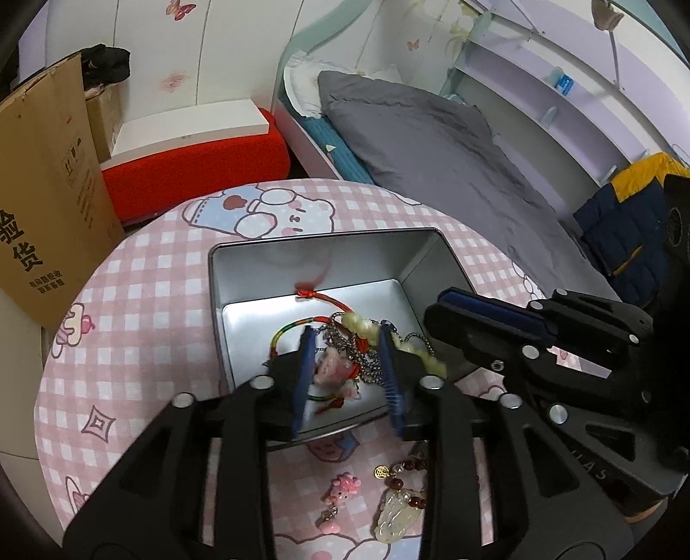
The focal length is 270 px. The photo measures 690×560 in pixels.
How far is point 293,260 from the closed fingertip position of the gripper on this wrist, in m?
0.050

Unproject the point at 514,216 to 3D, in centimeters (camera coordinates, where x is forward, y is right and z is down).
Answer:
(77.9, 57.5, -16.7)

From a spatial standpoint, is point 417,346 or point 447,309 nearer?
point 447,309

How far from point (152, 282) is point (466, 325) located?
0.645 ft

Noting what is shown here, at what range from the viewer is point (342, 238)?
0.145m

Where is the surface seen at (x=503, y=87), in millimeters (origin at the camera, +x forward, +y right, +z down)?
(1125, 941, -1068)

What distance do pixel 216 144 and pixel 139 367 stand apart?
3.002 feet

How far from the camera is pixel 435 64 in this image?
1247 millimetres

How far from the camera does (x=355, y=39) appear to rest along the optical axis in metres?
0.956

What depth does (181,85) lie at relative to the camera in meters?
0.773

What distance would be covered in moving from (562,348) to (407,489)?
0.128 metres

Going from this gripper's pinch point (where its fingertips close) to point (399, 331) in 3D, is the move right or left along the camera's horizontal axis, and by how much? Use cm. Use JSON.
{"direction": "right", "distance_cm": 3.9}

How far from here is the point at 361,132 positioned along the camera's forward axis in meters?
0.814

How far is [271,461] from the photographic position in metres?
0.118

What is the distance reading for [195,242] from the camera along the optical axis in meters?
0.184

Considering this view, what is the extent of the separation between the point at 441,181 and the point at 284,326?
0.745 metres

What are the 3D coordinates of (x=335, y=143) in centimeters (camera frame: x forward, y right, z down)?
(85.1, -3.9, -41.9)

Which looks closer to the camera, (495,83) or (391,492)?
(391,492)

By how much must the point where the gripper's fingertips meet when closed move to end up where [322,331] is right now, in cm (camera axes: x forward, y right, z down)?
(4.5, -1.6, 0.9)

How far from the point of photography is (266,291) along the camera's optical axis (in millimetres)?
167

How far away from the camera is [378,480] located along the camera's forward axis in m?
0.126

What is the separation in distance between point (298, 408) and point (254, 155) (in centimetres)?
102.6

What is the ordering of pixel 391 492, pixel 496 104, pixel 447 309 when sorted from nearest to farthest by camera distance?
pixel 447 309 → pixel 391 492 → pixel 496 104

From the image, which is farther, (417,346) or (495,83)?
(495,83)

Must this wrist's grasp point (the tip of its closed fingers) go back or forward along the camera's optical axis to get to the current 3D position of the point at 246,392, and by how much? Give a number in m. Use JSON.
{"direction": "back", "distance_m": 0.060}

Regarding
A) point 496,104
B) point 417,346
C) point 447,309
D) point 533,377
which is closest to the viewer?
point 533,377

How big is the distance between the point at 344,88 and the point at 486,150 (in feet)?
2.342
